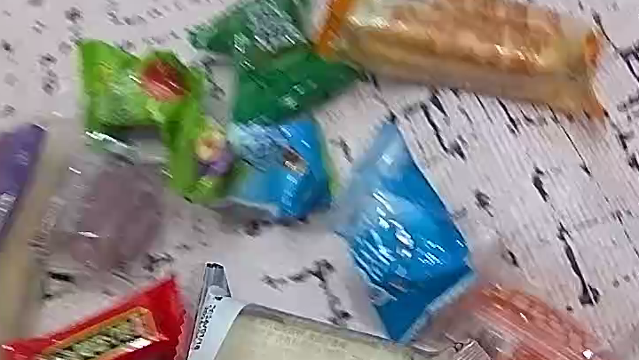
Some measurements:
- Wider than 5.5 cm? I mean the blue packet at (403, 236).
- No.
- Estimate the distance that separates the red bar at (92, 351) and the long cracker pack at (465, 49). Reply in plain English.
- About 16.0 cm, straight-line.
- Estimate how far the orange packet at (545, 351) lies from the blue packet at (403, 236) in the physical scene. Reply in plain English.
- Just about 5.4 cm.
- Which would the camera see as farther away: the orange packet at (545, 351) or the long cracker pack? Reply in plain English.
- Looks like the long cracker pack.
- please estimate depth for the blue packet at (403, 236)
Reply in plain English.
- I'd say 19.4 cm.
